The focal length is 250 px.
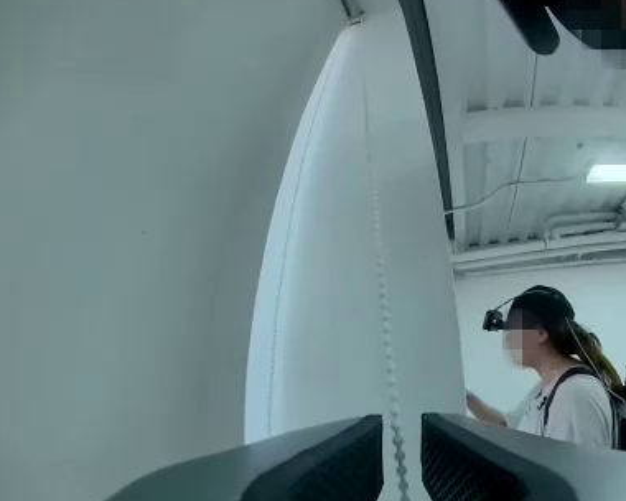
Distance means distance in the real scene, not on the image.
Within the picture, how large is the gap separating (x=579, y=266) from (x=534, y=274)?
0.571 metres

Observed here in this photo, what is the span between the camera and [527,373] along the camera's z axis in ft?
5.103

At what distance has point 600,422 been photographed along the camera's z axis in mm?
180

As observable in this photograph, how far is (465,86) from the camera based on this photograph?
1.205 meters

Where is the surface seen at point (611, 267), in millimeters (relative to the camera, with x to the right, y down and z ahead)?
(3180, 31, 1447)

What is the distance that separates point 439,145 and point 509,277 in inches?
69.82

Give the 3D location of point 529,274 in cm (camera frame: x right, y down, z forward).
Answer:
(230.4, 18.4, 200.5)

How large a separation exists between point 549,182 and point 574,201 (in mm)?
457

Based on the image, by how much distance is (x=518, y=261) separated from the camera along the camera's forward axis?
1988 millimetres

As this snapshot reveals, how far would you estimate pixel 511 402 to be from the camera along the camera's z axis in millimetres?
1509

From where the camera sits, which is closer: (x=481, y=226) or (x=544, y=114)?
(x=544, y=114)

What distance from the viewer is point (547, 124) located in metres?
1.065

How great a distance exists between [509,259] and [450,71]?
184.9cm

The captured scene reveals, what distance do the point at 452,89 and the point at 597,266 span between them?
102.14 inches

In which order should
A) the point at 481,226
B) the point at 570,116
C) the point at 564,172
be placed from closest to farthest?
the point at 570,116 → the point at 564,172 → the point at 481,226

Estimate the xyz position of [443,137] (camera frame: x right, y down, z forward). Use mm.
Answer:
(770, -749, 1382)

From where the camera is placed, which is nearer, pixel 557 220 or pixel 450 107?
pixel 450 107

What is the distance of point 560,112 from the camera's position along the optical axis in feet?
3.309

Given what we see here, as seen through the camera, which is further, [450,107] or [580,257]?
[580,257]

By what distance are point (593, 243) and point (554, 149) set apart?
1.106 m

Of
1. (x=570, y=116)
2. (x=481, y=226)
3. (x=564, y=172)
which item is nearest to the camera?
(x=570, y=116)

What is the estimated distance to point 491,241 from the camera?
2.345 meters

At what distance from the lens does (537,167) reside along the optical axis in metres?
1.429
